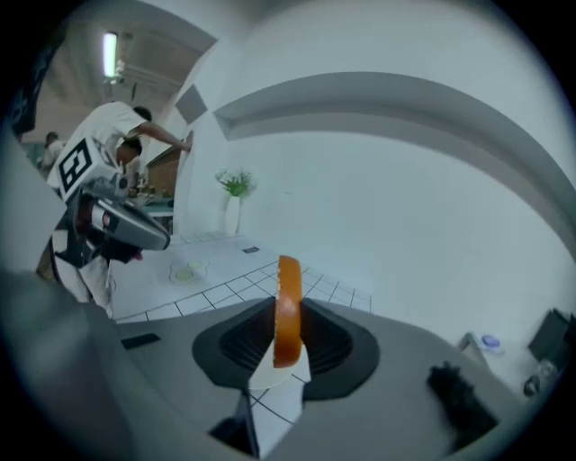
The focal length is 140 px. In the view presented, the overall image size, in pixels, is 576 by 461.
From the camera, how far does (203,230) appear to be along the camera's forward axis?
84.9 cm

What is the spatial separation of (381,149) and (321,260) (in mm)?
473

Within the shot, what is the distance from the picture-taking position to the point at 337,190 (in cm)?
47.6

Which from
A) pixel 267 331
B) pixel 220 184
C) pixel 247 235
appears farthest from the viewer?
pixel 220 184

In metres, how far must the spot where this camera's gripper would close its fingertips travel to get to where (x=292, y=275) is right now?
0.018

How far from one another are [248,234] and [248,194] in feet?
0.727

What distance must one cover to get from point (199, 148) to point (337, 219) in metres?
0.868

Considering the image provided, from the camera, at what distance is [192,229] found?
775 mm

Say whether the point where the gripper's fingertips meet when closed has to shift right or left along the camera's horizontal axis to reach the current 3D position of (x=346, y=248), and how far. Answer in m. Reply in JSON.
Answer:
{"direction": "right", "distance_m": 0.218}

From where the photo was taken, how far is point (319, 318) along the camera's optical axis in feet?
0.253

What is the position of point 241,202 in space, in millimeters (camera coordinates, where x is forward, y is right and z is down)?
(741, -270, -154)

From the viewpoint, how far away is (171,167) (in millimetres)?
1436

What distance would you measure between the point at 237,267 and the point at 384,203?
54.2cm

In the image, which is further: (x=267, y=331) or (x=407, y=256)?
(x=407, y=256)

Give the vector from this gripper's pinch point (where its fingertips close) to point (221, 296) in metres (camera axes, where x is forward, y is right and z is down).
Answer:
(0.187, -0.158, 0.113)

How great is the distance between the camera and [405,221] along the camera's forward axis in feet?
1.203

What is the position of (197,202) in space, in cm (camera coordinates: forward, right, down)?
(76.0, -58.2, -17.2)

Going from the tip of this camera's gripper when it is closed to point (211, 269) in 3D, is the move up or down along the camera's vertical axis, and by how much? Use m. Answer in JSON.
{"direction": "down", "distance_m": 0.073}

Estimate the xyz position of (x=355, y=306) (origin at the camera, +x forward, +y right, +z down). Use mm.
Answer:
(365, 208, 242)

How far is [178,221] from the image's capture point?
2.727 ft

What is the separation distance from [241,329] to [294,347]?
0.058m

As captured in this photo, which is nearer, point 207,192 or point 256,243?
point 256,243

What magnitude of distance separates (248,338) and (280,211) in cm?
56.5

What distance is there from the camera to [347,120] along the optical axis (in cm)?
41.8

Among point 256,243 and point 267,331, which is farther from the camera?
point 256,243

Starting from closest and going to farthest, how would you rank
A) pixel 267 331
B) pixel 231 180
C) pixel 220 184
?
pixel 267 331 < pixel 231 180 < pixel 220 184

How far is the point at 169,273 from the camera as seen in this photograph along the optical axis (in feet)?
0.973
